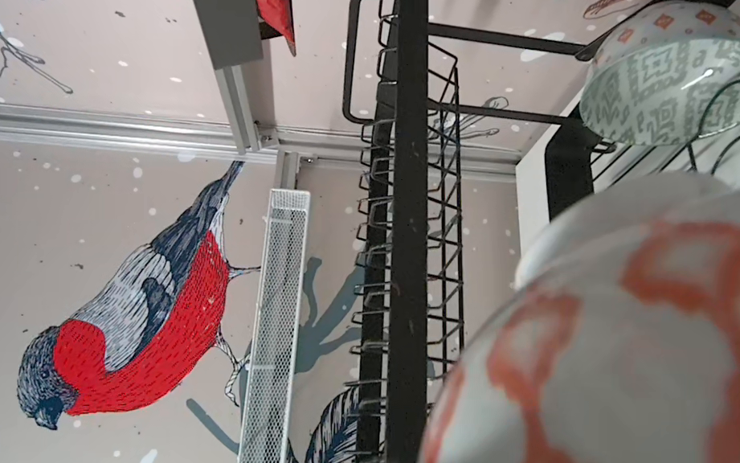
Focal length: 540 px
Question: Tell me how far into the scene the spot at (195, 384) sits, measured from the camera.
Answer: Measured from the camera, the spot at (195, 384) is 770 millimeters away.

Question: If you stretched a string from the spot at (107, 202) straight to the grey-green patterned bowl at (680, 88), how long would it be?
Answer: The vector from the spot at (107, 202) to the grey-green patterned bowl at (680, 88) has a length of 751 millimeters.

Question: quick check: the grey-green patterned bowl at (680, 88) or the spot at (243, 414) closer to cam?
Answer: Out of the grey-green patterned bowl at (680, 88) and the spot at (243, 414), closest to the camera is the grey-green patterned bowl at (680, 88).

